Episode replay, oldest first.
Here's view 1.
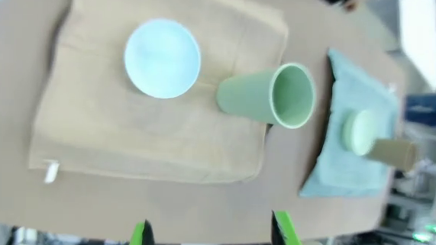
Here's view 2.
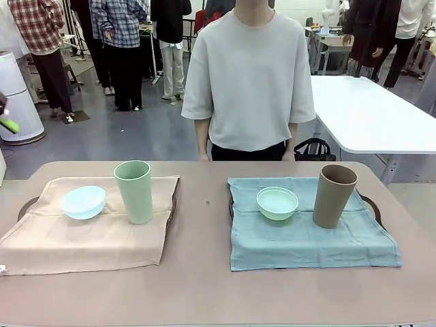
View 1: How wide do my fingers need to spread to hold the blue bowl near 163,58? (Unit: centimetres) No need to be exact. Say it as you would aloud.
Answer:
twelve centimetres
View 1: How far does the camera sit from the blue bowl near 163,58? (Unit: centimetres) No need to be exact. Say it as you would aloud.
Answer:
forty-one centimetres
